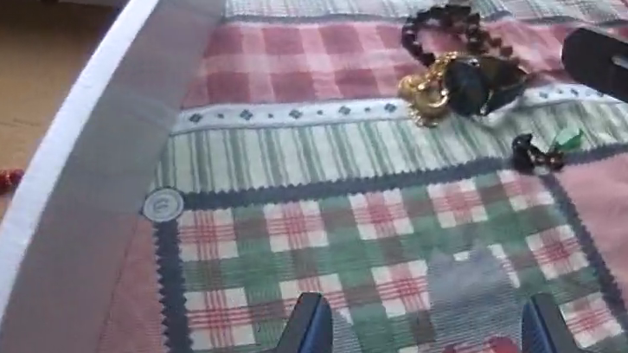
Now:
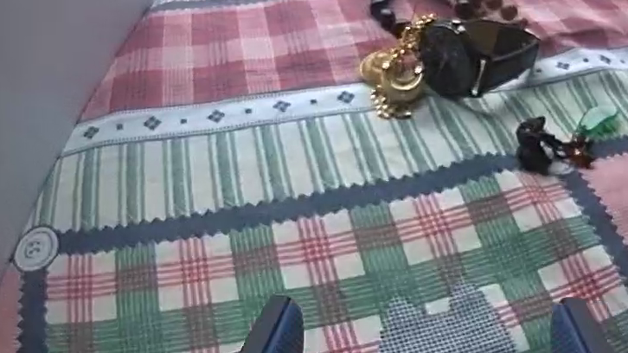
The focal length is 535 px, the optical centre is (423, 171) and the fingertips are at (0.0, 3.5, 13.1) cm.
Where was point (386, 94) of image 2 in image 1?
[420, 108]
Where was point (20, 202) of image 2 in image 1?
[138, 170]
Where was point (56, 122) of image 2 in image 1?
[170, 107]
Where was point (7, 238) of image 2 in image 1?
[132, 198]
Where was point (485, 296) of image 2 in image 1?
[492, 251]
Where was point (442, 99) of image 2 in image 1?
[459, 115]
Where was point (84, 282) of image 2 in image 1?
[209, 230]
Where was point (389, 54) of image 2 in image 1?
[423, 79]
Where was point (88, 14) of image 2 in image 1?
[188, 24]
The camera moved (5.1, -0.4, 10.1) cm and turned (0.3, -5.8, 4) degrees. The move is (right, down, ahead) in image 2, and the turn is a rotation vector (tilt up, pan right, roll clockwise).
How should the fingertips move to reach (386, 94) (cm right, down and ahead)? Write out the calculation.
Match in image 1: (420, 108)
Lens distortion: small
Corrected for the turn = (420, 108) rotated by (-0.3, 5.8, -4) degrees = (470, 109)
Disparity in x = 470 - 386 = 84 px
Pixels from centre = 470 - 423 = 47 px
Depth = (focal length × move right - pixels from centre × move ahead) / disparity = (535 × 5.1 - 47 × 10.1) / 84 = (2728.5 - 474.7) / 84 = 2253.8 / 84 = 26.8 cm
Right of the camera = (x - centre x) × depth / focal length = (386 - 423) × 26.8 / 535 = -1.9 cm
Down from the camera = (y - centre y) × depth / focal length = (94 - 171) × 26.8 / 535 = -3.9 cm
From the fingertips = (right, down, depth) - fingertips = (-1.9, -3.9, 26.8) - (0.0, 3.5, 13.1) = (-1.9, -7.4, 13.7) cm
If I closed now, would that point be between the fingertips? no
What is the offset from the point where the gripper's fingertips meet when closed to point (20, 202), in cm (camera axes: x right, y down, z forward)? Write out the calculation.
Match in image 1: (138, 170)
Lens distortion: too large to triangulate
Depth by eye ≈ 18.4 cm
Right of the camera ≈ -17.5 cm
Down from the camera ≈ 1.3 cm
From the fingertips = (right, down, depth) - fingertips = (-17.5, 1.3, 18.4) - (0.0, 3.5, 13.1) = (-17.5, -2.2, 5.3) cm
If I closed now, would that point be between the fingertips? no
